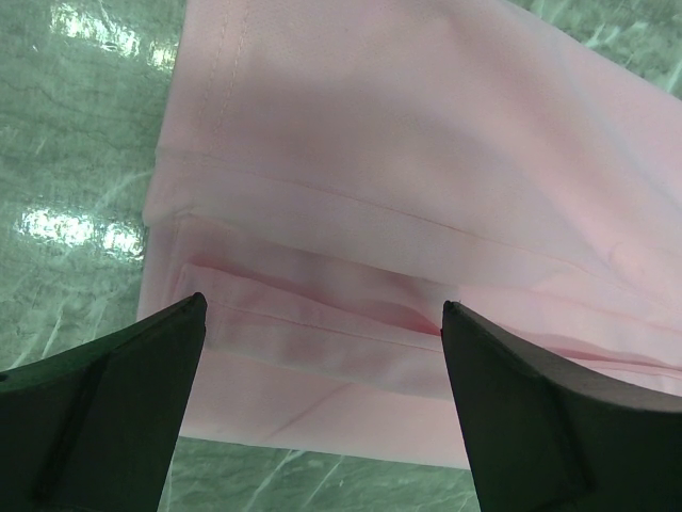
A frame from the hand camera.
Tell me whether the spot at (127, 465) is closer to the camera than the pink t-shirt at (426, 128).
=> Yes
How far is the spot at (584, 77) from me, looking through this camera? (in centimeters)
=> 18.7 centimeters
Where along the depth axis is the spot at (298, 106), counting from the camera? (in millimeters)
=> 160 millimeters
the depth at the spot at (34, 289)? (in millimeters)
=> 160 millimeters
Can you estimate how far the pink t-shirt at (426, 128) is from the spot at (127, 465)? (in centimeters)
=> 15.5 centimeters
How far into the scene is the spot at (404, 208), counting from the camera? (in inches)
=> 7.0 inches
